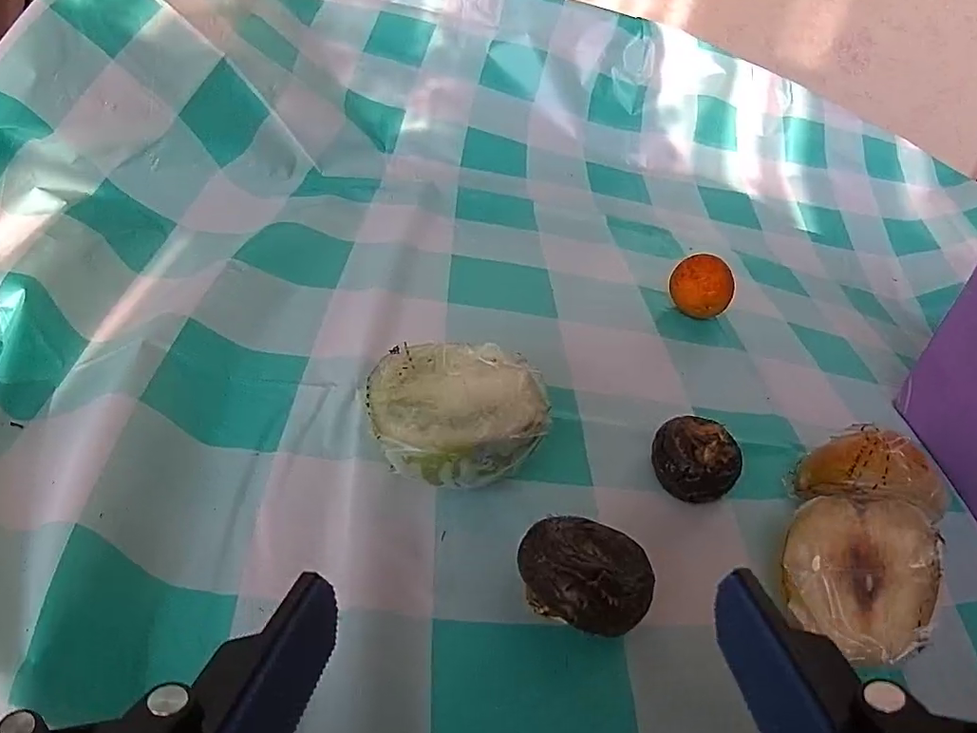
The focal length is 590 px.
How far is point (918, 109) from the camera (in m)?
0.663
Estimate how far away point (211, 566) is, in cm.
15.0
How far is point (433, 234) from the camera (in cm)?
33.6
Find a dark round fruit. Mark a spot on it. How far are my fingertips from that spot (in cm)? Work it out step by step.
Where the fingertips would meet: pixel (527, 581), depth ~ 13.1 cm
Dark round fruit: pixel (586, 573), depth ~ 14.6 cm
Ahead = object depth - fingertip depth = 14.6 - 13.1 = 1.5 cm
Right of the fingertips ~ 1.5 cm
Down from the fingertips ~ 0.2 cm
Straight-line distance = sqrt(ahead**2 + right**2 + down**2) = sqrt(1.5**2 + 1.5**2 + 0.2**2) = 2.1 cm
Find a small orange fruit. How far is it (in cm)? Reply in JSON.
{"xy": [702, 286], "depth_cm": 31.1}
